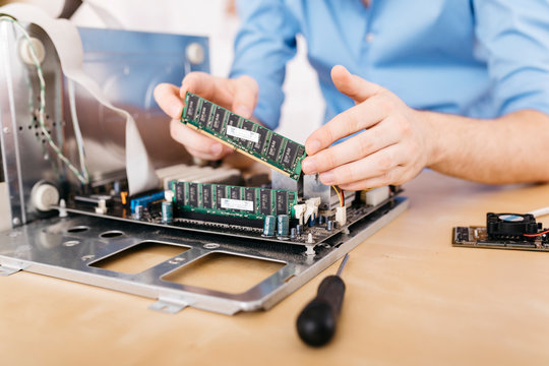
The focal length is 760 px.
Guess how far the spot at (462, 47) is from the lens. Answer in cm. Roughly 116.5 centimetres from the viewpoint.
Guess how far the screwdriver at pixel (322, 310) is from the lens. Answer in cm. Roughly 58.5 centimetres from the viewpoint.
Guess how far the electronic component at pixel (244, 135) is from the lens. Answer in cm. Roughly 78.0 centimetres from the viewpoint.
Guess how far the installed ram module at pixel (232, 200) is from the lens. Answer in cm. Roughly 76.6 centimetres from the viewpoint.
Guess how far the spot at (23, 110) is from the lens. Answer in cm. Roughly 83.9 centimetres from the viewpoint.
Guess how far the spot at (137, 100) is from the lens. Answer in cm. Roughly 100.3 centimetres from the viewpoint.
